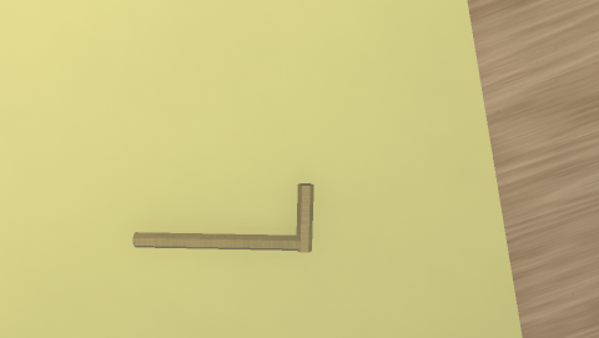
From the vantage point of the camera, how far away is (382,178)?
0.895 feet

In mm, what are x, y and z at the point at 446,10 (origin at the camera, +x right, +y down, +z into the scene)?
(62, -67, 263)

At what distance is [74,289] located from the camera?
0.275 metres

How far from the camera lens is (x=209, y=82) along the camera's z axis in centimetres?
26.3

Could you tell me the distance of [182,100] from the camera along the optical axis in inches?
10.39

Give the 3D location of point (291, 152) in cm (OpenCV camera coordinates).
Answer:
(-0.4, -0.7, 26.9)

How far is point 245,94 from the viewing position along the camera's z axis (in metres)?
0.265

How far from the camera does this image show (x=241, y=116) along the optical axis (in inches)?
10.47

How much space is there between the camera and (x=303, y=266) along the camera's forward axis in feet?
0.911

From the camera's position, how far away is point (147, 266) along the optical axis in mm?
275
